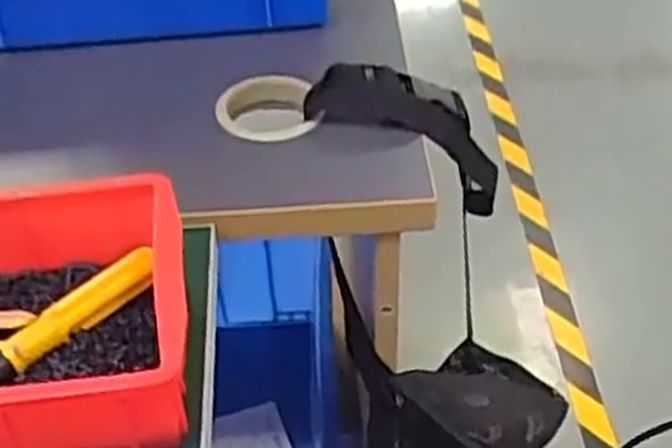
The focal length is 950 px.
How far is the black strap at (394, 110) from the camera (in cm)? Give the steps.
Endpoints: (313, 83), (496, 189)
Actual span: about 14.3 cm
Span in the image = sqrt((496 - 313)^2 + (189 - 83)^2) = 211 px
Distance from the camera = focal length * actual span / span in the image = 950 * 14.3 / 211 = 64.4 cm
